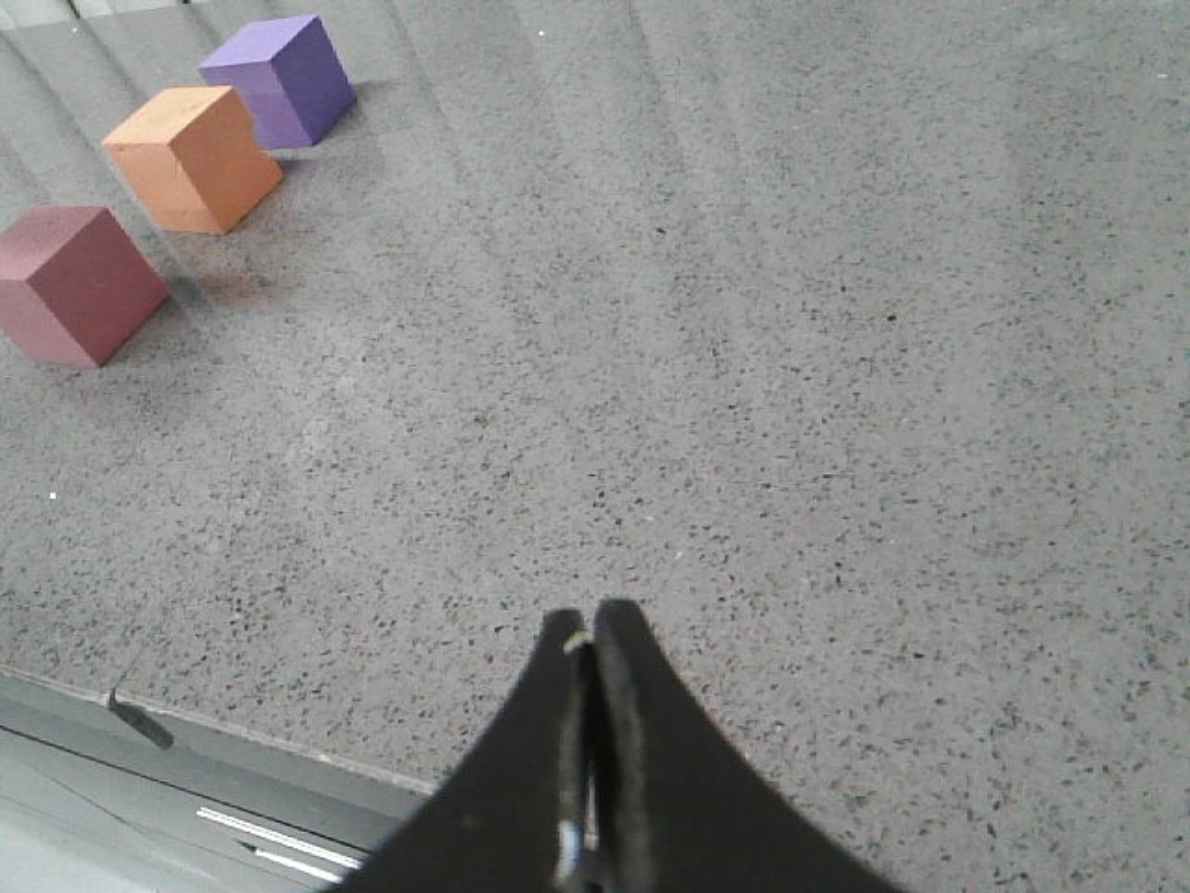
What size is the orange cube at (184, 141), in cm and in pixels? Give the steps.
Real size ≈ 8.5 cm
Edge pixels: (156, 98), (237, 220)
Apparent size = √((237 − 156)² + (220 − 98)²) = 146 px
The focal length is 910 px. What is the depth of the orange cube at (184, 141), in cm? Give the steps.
Distance = focal length × real size / apparent size = 910 × 8.5 / 146 = 53.0 cm
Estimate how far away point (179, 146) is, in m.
0.512
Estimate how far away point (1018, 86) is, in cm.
44.1
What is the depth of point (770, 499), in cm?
31.2
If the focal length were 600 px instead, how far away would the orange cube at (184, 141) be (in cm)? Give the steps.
Distance = focal length × real size / apparent size = 600 × 8.5 / 146 = 34.9 cm
